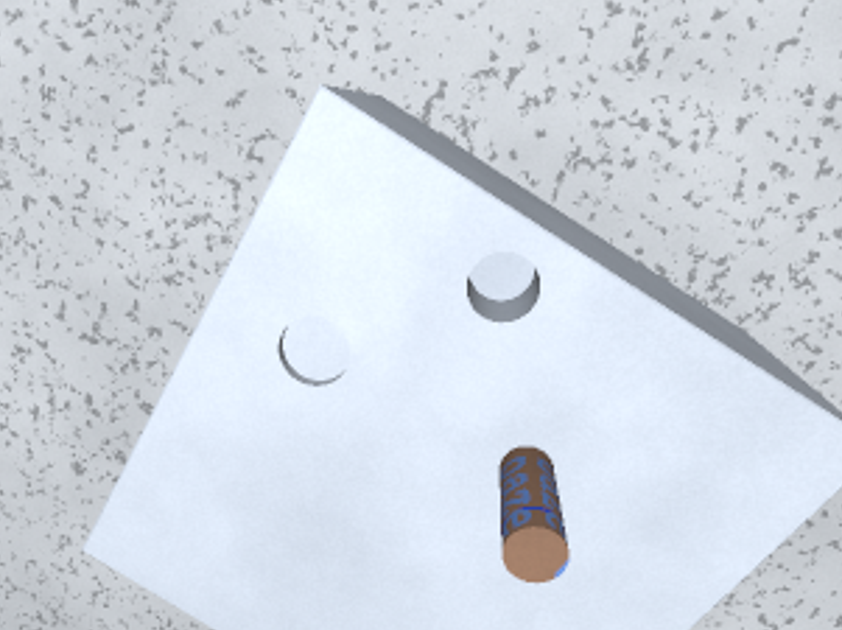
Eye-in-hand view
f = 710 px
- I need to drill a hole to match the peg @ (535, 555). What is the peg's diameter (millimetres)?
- 11 mm
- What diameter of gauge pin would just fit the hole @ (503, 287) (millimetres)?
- 13 mm
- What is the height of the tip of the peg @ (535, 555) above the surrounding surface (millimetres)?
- 30 mm
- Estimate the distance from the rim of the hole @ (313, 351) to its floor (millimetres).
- 3 mm
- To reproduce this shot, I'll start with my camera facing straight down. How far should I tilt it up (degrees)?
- 16°
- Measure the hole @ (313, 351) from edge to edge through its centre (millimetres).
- 14 mm
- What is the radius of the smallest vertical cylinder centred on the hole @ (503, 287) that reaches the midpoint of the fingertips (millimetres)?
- 53 mm
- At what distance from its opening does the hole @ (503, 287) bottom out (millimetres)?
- 17 mm
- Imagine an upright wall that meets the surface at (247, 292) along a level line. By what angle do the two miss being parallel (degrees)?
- 90°
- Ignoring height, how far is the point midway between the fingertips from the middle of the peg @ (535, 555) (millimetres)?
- 26 mm
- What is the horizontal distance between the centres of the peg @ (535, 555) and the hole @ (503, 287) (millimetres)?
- 37 mm
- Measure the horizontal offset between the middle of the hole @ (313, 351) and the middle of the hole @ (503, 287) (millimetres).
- 39 mm
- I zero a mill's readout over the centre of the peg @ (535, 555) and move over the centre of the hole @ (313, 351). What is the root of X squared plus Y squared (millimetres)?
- 48 mm
